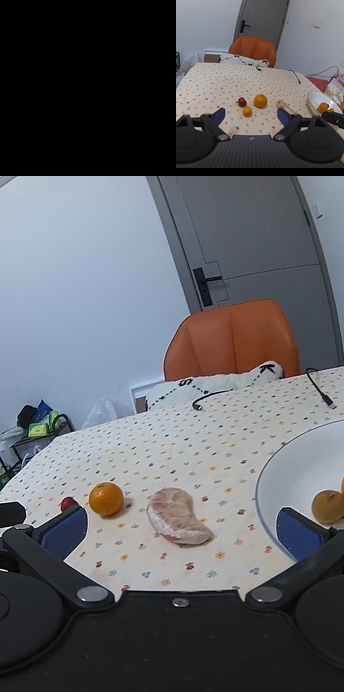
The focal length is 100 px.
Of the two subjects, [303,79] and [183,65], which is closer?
[303,79]

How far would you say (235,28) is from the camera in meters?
1.41

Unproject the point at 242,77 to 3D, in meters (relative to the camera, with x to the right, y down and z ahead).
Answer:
(-0.077, -0.029, 0.409)

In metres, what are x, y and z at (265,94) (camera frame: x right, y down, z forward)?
(0.019, 0.038, 0.342)

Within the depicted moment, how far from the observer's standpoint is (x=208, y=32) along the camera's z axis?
1.28 metres

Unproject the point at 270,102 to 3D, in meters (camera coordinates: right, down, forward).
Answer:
(0.035, 0.060, 0.310)

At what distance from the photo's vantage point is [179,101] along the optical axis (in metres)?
0.19

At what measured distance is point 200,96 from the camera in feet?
0.80

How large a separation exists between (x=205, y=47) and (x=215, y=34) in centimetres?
27.3

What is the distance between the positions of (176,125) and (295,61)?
153.6 centimetres

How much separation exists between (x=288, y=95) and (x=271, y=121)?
174mm

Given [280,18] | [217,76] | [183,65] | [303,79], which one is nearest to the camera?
[217,76]

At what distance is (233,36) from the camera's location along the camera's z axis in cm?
147.9

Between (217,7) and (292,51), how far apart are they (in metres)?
1.46

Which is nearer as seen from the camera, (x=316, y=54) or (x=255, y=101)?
(x=255, y=101)

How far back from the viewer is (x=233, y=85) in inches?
13.50

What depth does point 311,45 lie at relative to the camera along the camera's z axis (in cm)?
109.3

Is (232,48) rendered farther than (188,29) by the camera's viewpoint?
No

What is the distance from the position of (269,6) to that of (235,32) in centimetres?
83.0

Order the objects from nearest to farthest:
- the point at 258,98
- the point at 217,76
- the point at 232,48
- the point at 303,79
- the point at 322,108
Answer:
the point at 258,98 < the point at 322,108 < the point at 217,76 < the point at 303,79 < the point at 232,48

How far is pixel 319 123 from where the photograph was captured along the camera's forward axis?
8.0 cm

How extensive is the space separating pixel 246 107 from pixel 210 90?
14.0cm

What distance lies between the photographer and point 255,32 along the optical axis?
61.08 inches
